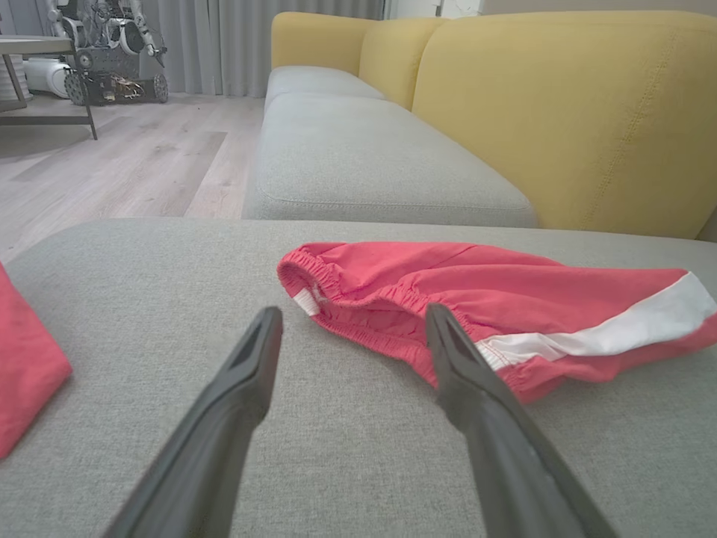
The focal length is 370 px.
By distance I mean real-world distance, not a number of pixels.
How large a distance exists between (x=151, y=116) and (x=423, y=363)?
2.803 m

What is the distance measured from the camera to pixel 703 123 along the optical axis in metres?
0.587

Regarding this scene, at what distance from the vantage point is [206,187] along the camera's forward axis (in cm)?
148.3

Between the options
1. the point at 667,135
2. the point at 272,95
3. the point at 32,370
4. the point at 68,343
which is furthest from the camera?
the point at 272,95

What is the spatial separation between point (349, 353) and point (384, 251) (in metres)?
0.082

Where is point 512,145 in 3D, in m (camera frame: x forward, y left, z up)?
(0.866, -0.361, 0.289)

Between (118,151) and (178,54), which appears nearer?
(118,151)

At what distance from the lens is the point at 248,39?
3.203 m

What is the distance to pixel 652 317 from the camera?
0.249 metres

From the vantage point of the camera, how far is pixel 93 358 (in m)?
0.239

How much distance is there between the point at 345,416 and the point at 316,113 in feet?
3.347

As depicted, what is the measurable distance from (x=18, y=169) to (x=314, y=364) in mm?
1883

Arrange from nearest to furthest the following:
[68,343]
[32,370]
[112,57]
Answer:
1. [32,370]
2. [68,343]
3. [112,57]

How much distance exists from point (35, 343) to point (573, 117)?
0.840 meters

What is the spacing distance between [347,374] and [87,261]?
0.285m

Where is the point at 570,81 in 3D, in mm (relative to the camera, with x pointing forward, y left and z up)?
(704, -405, 358)

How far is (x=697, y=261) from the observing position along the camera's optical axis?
18.24 inches

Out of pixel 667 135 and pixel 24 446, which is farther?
pixel 667 135

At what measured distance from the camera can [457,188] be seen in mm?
692

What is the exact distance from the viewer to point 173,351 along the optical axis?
0.249m

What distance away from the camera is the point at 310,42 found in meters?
2.542

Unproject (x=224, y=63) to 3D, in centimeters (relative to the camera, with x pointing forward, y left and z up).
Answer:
(325.8, 119.1, 182.6)

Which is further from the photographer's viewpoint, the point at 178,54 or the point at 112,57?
the point at 178,54
